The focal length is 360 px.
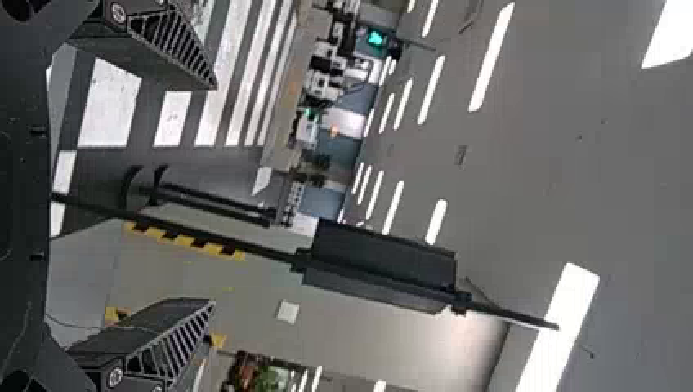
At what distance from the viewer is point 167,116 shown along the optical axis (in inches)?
94.86

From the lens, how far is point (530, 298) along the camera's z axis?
7.838 ft

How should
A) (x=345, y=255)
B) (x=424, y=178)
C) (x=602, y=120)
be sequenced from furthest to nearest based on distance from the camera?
(x=424, y=178) → (x=602, y=120) → (x=345, y=255)

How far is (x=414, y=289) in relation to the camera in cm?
160.9

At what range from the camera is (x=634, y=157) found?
74.30 inches

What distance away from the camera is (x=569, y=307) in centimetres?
202.8

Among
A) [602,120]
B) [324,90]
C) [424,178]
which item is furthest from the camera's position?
[324,90]

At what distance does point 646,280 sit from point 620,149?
76.7 cm

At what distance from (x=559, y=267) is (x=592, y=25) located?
178.2 centimetres

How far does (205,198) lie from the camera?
2588 millimetres

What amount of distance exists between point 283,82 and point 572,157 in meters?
5.105

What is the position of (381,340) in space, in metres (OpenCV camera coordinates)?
(0.232, 0.987, 2.371)

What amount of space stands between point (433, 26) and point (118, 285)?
7671mm

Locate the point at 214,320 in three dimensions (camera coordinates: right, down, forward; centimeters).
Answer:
(-85.4, 82.2, 227.6)

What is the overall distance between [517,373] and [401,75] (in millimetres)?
8535

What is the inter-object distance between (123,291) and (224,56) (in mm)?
2091

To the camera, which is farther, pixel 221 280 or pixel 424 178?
pixel 424 178

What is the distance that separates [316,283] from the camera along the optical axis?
1.673m

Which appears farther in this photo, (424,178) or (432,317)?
(424,178)

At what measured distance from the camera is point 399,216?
244.05 inches

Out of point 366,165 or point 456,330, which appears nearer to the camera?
point 456,330

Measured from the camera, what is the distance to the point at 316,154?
43.908 feet

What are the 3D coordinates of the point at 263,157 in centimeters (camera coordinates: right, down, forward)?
(-152.9, -67.1, 650.8)
